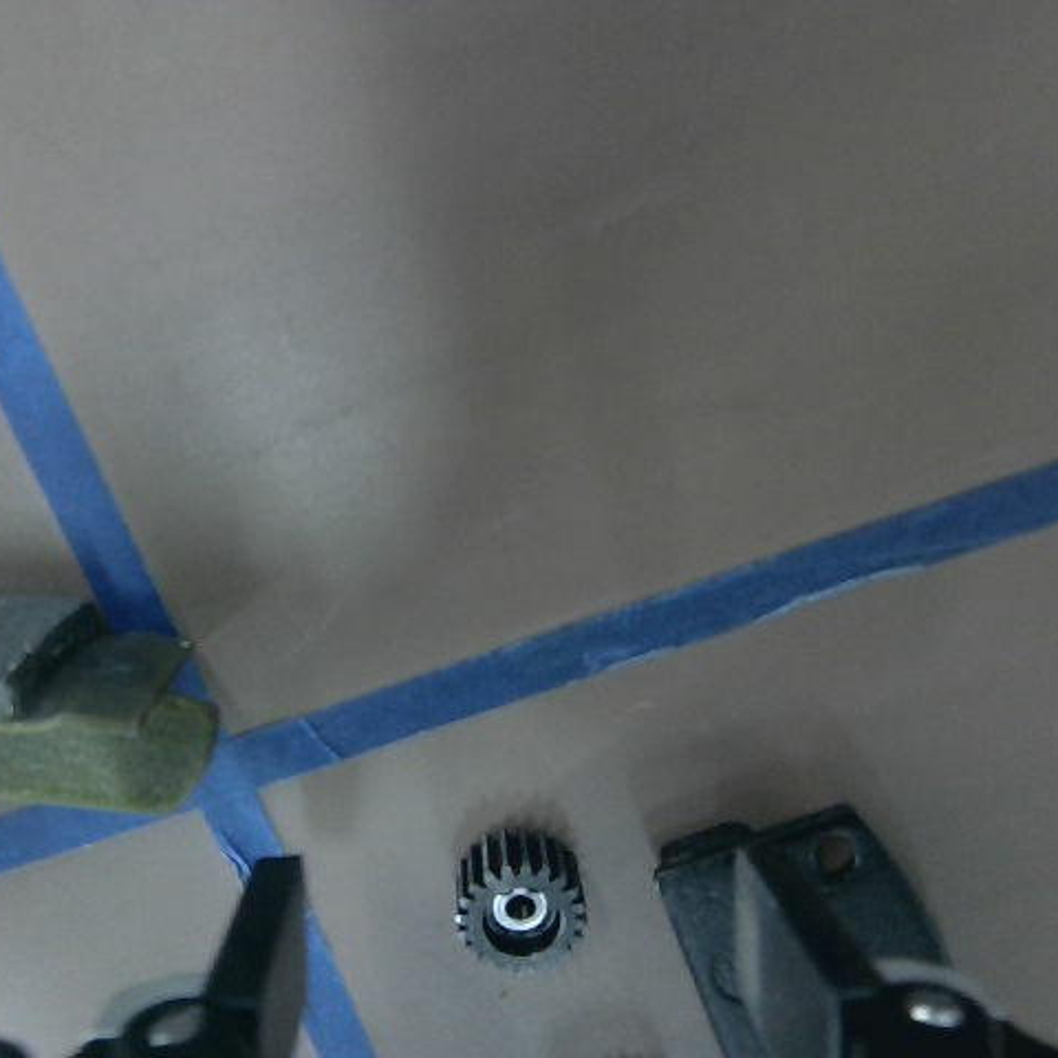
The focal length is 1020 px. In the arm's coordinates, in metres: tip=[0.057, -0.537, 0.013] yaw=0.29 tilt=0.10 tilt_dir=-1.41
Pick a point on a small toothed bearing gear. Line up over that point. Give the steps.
Small toothed bearing gear: at (516, 882)
Where the gripper would land: (513, 861)
Error right in the picture ~ 0.001 m
Error up in the picture ~ -0.003 m
Picture right, in the arm's axes = (cos(yaw), sin(yaw)) = (cos(0.29), sin(0.29)) = (0.958, 0.286)
Picture up, in the arm's axes = (-sin(yaw), cos(yaw)) = (-0.286, 0.958)
Move = error right * picture right + error up * picture up = 0.001 * (0.958, 0.286) + (-0.003) * (-0.286, 0.958) = (0.002, -0.003) m
New position = tip + move = (0.057, -0.537) + (0.002, -0.003) = (0.059, -0.540) m
Length of the move = sqrt(0.002**2 + (-0.003)**2) = 0.004 m
Lined up to begin with (within 0.02 m)? 0.004 < 0.02, so yes
